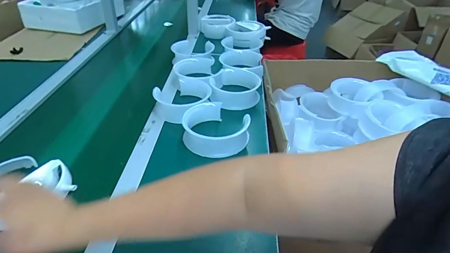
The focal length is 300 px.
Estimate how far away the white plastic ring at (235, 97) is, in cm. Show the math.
Opposite edges: (208, 84), (261, 84)
True span ≈ 14.5 cm
Apparent span = 261 - 208 = 53 px
Distance = focal length × true span / apparent span = 300 × 14.5 / 53 = 82.1 cm
